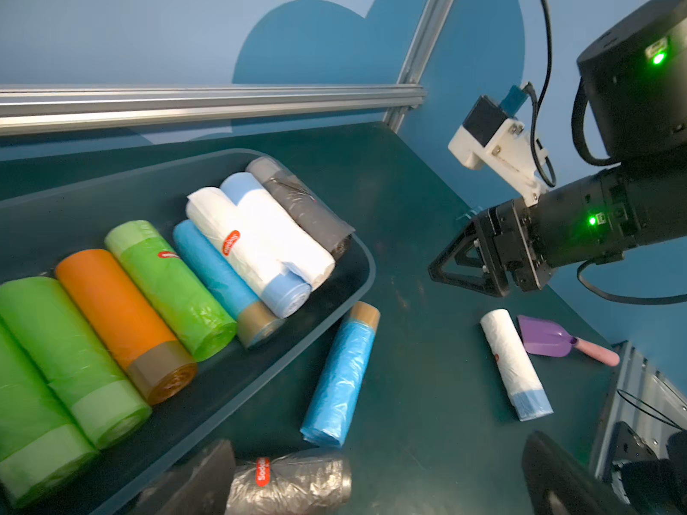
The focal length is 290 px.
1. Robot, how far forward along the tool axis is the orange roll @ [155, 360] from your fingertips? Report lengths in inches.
It's 4.7 inches.
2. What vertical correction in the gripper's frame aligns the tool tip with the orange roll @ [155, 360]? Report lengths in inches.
Move 2.9 inches down.
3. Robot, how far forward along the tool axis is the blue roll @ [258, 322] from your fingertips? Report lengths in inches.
It's 6.8 inches.
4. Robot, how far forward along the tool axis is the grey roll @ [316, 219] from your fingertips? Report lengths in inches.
It's 10.2 inches.
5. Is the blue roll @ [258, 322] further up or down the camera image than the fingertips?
The blue roll @ [258, 322] is further up in the camera image.
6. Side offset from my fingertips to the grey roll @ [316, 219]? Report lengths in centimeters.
Best guess: 6.7 centimeters to the left.
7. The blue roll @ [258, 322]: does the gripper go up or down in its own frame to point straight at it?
It's down.
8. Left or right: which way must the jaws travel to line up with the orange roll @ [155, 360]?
Left, as far as I can tell.
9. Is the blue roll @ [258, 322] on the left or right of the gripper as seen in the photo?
Going by the photo, left.
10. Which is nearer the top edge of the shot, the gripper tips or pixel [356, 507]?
The gripper tips are nearer the top of the shot than pixel [356, 507].
